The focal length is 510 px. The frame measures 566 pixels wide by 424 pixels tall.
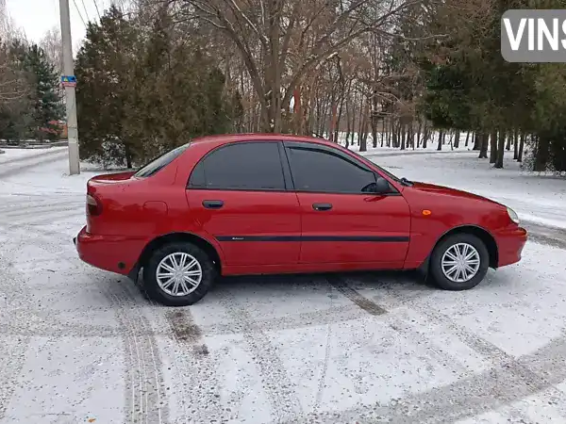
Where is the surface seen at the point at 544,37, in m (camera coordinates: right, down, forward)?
(7.57, -5.06, 14.42)

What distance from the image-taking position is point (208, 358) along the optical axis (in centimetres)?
366

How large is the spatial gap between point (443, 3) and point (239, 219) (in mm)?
14788

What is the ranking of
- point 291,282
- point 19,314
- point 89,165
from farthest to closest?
point 89,165, point 291,282, point 19,314

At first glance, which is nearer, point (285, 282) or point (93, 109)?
point (285, 282)

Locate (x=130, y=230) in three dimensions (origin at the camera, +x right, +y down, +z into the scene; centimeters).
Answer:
(-133, 16, 450)

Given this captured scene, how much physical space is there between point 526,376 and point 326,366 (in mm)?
1350

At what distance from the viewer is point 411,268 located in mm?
5066

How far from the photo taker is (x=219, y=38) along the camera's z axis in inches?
784

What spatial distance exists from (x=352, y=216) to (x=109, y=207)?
2177mm

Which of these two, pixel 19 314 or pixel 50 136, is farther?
pixel 50 136

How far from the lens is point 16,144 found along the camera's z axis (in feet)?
147

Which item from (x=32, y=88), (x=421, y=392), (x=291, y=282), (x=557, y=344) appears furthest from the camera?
(x=32, y=88)

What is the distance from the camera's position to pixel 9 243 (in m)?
7.37

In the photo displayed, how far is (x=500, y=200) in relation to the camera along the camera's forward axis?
12.8 m

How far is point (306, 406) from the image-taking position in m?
3.04

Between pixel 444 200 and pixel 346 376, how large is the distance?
2.33 metres

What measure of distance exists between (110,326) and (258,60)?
23.2 m

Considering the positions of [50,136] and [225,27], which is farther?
[50,136]

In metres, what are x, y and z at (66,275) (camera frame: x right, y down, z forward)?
(-2.39, 0.71, 5.73)

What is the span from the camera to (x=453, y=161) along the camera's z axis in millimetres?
31187

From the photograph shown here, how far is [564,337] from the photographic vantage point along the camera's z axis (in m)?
3.99

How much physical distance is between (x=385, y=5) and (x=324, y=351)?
1744 cm
